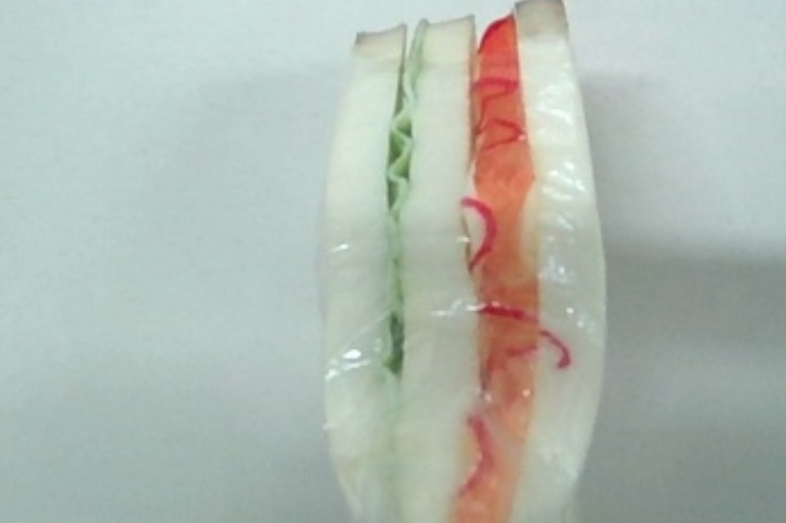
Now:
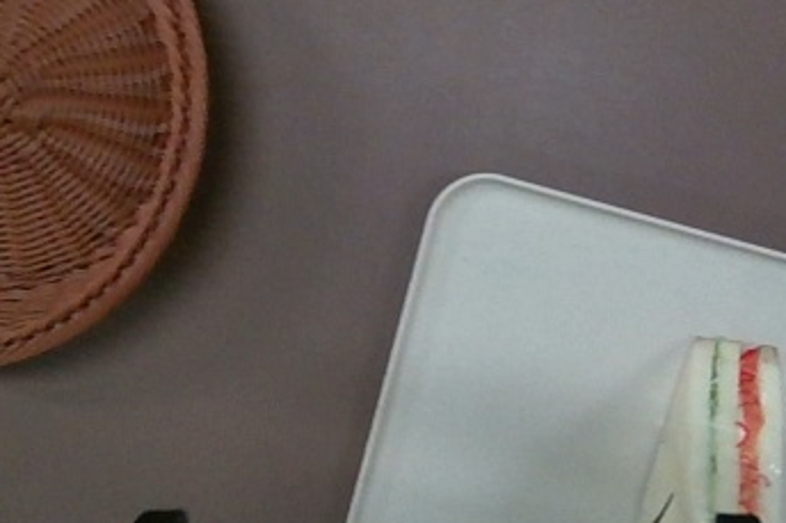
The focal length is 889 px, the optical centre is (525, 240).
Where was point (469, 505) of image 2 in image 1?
[83, 458]
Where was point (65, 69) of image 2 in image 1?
out of view
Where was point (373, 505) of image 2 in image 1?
out of view
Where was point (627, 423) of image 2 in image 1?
[307, 248]
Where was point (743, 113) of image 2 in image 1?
out of view
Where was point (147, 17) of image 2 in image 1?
out of view
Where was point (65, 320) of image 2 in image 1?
out of view
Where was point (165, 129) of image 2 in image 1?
out of view
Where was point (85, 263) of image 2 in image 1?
out of view
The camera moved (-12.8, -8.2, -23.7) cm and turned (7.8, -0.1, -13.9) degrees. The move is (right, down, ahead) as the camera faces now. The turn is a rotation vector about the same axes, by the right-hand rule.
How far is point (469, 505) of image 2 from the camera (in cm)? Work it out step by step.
Match in image 1: (83, 458)
Lens distortion: small
Corrected for the turn = (83, 458) rotated by (-7.8, 0.1, 13.9) degrees = (14, 471)
Parallax in x = 14 - 469 = -455 px
Pixels from centre = 14 - 525 = -511 px
Depth = (focal length * move right - pixels from centre * move ahead) / parallax = (889 * (-12.8) - (-511) * (-23.7)) / (-455) = (-11379.2 - 12110.7) / (-455) = -23489.9 / (-455) = 51.6 cm
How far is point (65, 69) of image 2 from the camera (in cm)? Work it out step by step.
Match in image 1: out of view, so can't triangulate
Depth by eye: about 50.3 cm
